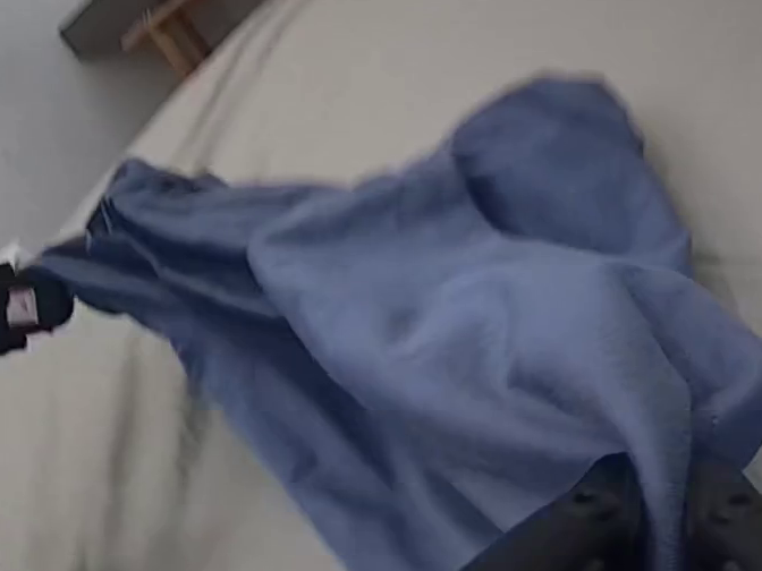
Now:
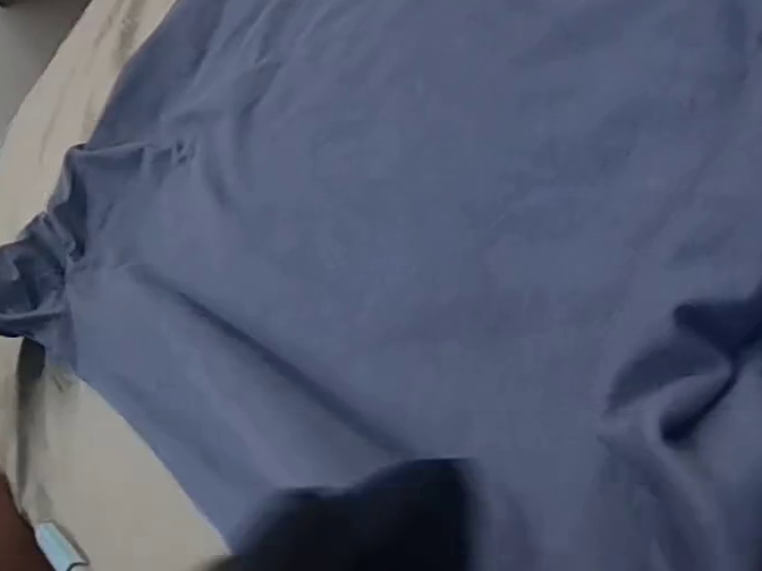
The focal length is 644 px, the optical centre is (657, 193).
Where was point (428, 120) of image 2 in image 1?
out of view
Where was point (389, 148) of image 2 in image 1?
out of view
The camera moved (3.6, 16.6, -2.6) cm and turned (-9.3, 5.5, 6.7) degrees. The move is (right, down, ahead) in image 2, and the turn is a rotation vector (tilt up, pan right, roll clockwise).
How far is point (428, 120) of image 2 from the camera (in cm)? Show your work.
Match in image 1: out of view, so can't triangulate
Estimated depth: about 26.4 cm
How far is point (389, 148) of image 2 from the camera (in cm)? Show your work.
Match in image 1: out of view, so can't triangulate
Estimated depth: about 26.5 cm
